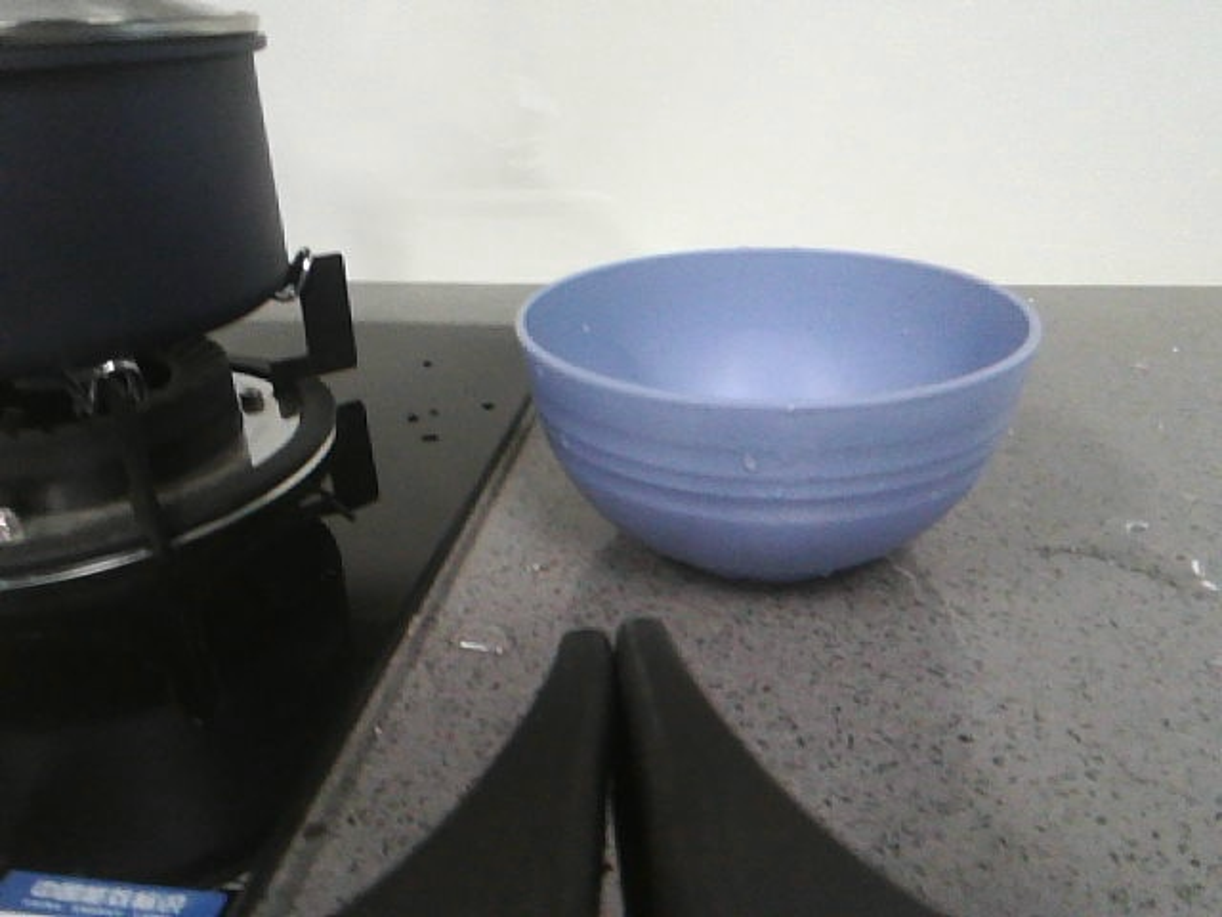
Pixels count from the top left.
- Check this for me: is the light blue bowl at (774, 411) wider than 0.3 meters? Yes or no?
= No.
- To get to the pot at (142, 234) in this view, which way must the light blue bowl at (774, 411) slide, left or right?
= left
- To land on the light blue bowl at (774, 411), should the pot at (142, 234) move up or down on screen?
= down
